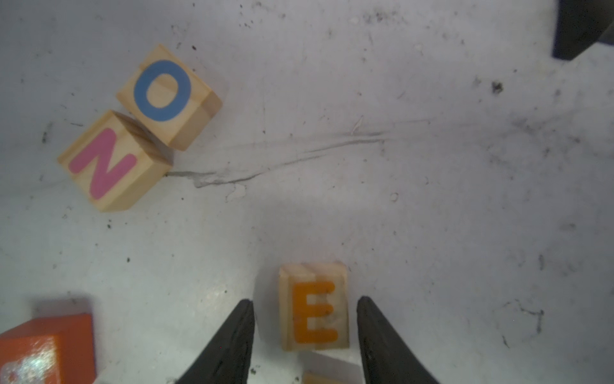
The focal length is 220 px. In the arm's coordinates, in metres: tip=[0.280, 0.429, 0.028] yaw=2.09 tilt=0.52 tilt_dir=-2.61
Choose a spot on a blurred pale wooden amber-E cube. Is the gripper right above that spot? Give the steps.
Blurred pale wooden amber-E cube: pixel (314, 308)
Spot straight below the gripper: (304, 311)
Offset right in the picture ≈ 0.004 m
Offset up in the picture ≈ 0.003 m
Picture right, in the arm's axes = (cos(yaw), sin(yaw)) = (cos(2.09), sin(2.09)) = (-0.496, 0.868)
Picture up, in the arm's axes = (-sin(yaw), cos(yaw)) = (-0.868, -0.496)
Move = offset right × picture right + offset up × picture up = 0.004 × (-0.496, 0.868) + 0.003 × (-0.868, -0.496) = (-0.005, 0.002) m
Target = tip + move = (0.280, 0.429) + (-0.005, 0.002) = (0.275, 0.431) m
Distance to move = √((-0.005)² + 0.002²) = 0.005 m
Lined up (within 0.02 m)? 0.005 < 0.02, so yes
